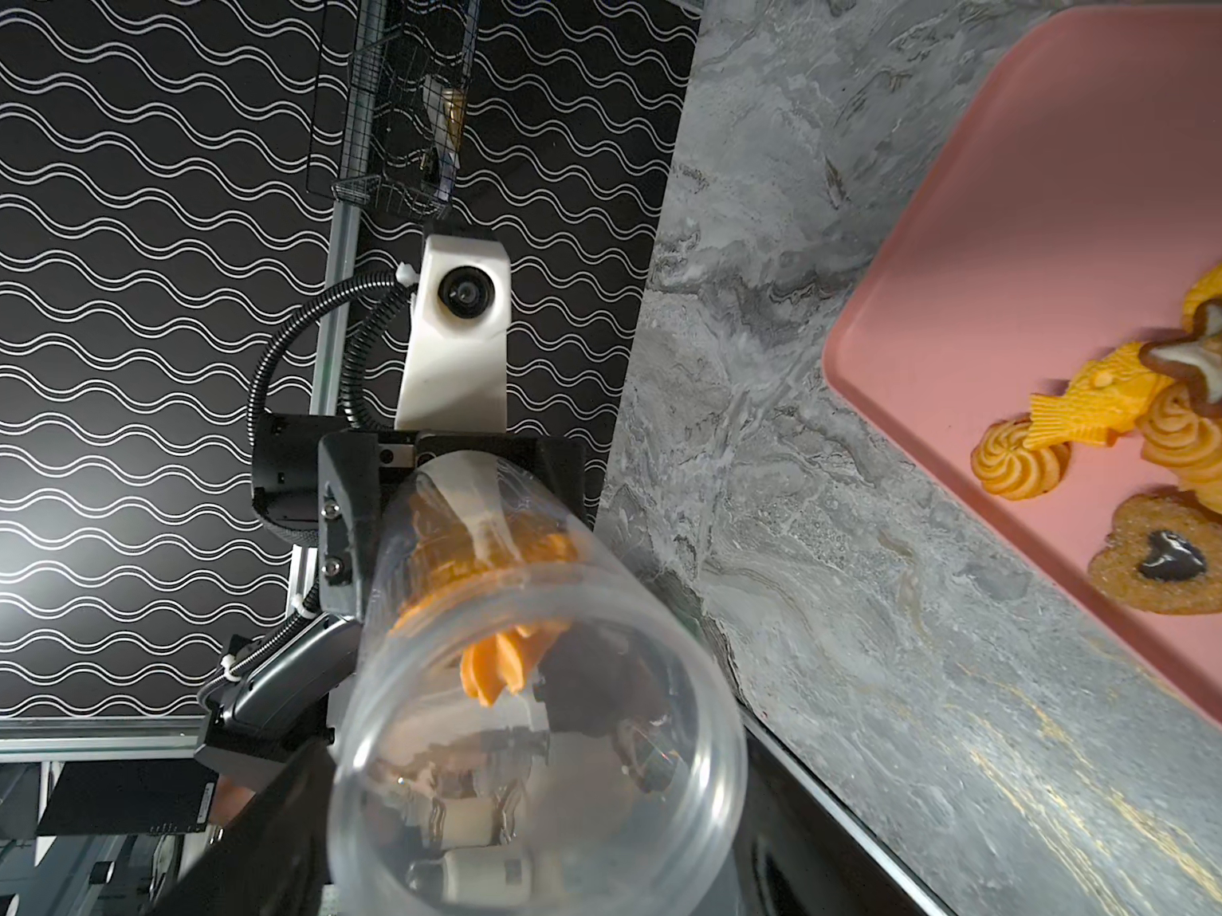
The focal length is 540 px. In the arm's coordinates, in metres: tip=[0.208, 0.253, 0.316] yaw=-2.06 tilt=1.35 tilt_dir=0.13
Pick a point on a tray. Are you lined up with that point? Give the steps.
Tray: at (1035, 249)
Spot straight below the gripper: right of the picture
Error right in the picture ≈ -0.002 m
Error up in the picture ≈ 0.237 m
Picture right, in the arm's axes = (cos(yaw), sin(yaw)) = (cos(-2.06), sin(-2.06)) = (-0.470, -0.883)
Picture up, in the arm's axes = (-sin(yaw), cos(yaw)) = (0.883, -0.470)
Move = error right · picture right + error up · picture up = -0.002 · (-0.470, -0.883) + 0.237 · (0.883, -0.470) = (0.210, -0.110) m
Goal = tip + move = (0.208, 0.253) + (0.210, -0.110) = (0.418, 0.143) m
Distance to move = √(0.210² + (-0.110)²) = 0.237 m
Lined up (within 0.02 m)? 0.237 ≥ 0.02, so no
